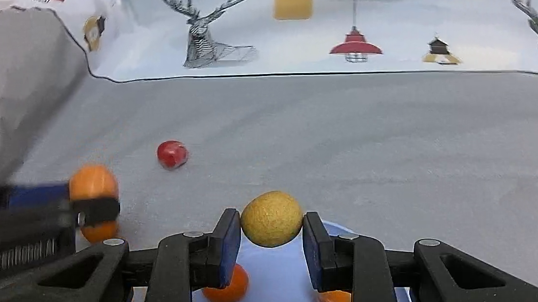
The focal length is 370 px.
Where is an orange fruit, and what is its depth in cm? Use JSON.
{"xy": [333, 301], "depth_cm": 23.5}
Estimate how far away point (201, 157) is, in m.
0.409
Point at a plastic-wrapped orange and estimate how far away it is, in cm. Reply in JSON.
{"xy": [92, 182], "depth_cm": 20.7}
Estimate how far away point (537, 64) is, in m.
0.481
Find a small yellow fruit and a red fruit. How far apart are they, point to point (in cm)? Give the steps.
Small yellow fruit: at (270, 219), depth ≈ 13.4 cm
Red fruit: at (170, 153), depth ≈ 38.7 cm
Gap across the image ≈ 11.2 cm
Depth gap = 38.7 - 13.4 = 25.3 cm
Distance = √(gap across the image² + depth gap²) = √(11.2² + 25.3²) = 27.7 cm
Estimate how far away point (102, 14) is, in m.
0.572
